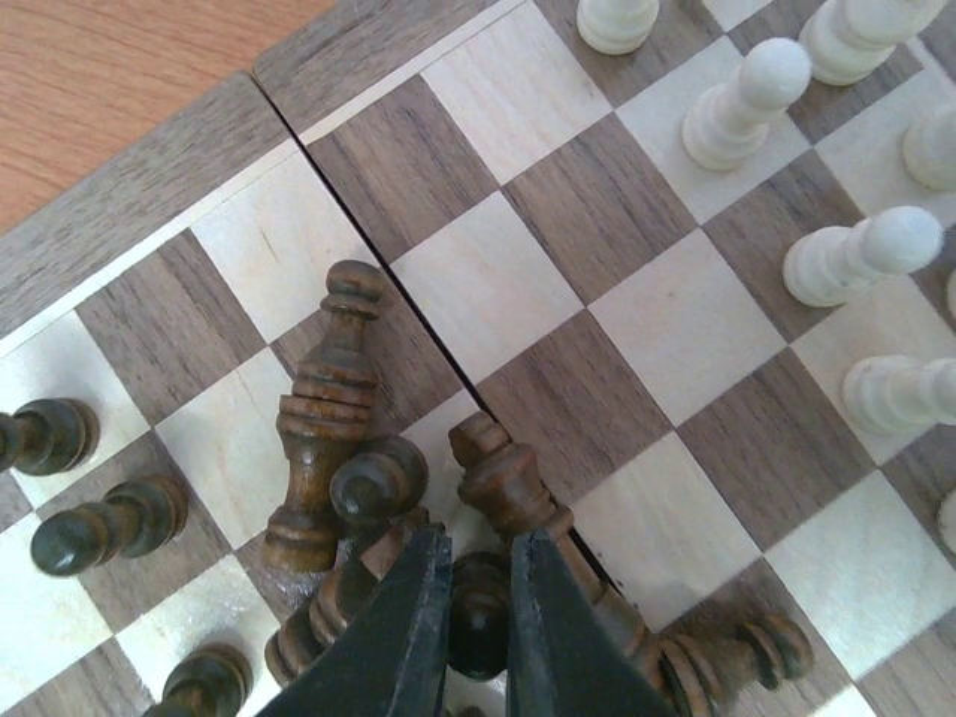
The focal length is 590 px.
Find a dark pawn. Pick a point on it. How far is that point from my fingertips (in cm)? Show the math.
Where the fingertips would meet: pixel (486, 554), depth ~ 9.6 cm
Dark pawn: pixel (141, 514), depth ~ 10.8 cm
Forward = object depth - fingertip depth = 10.8 - 9.6 = 1.2 cm
Right of the fingertips ~ -6.4 cm
Down from the fingertips ~ -0.3 cm
Total distance = sqrt(forward**2 + right**2 + down**2) = sqrt(1.2**2 + (-6.4)**2 + (-0.3)**2) = 6.5 cm
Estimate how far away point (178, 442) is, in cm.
12.0
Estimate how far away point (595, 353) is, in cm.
12.0
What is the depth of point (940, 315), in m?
0.120
